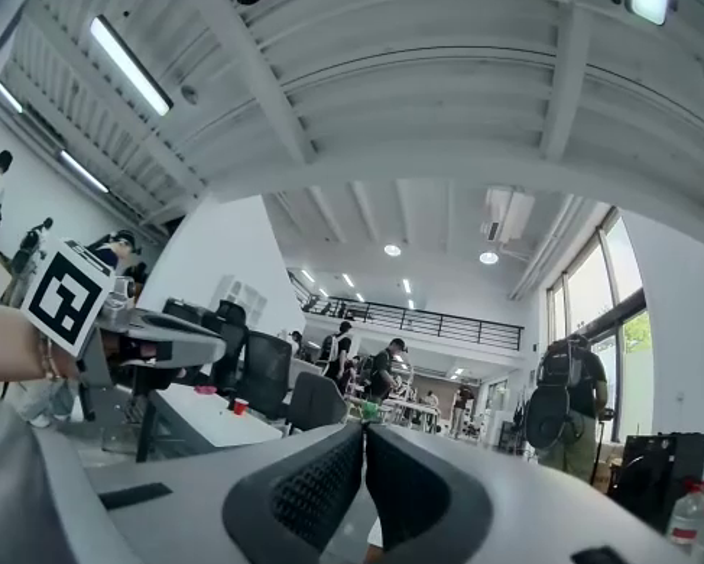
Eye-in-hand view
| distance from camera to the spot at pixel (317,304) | 8.6 meters. |
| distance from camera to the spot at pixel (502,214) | 4.5 meters. |
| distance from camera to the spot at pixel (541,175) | 1.1 meters. |
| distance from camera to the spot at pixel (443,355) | 6.5 meters. |
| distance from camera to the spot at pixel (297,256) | 9.3 meters. |
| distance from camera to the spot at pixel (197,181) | 2.6 meters. |
